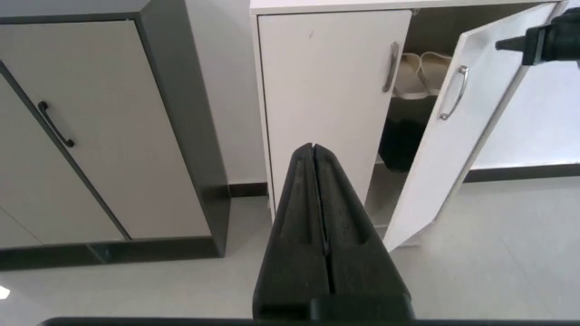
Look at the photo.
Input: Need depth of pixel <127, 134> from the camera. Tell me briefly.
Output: Looking through the camera, pixel <127, 134> is about 64.7 cm away.
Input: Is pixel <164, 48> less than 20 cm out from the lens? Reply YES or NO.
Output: NO
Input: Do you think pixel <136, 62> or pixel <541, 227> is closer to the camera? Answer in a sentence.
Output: When pixel <136, 62> and pixel <541, 227> are compared by distance to the camera, the closer is pixel <136, 62>.
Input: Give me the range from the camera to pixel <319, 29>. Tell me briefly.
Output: Pixel <319, 29> lies at roughly 50.4 cm from the camera.
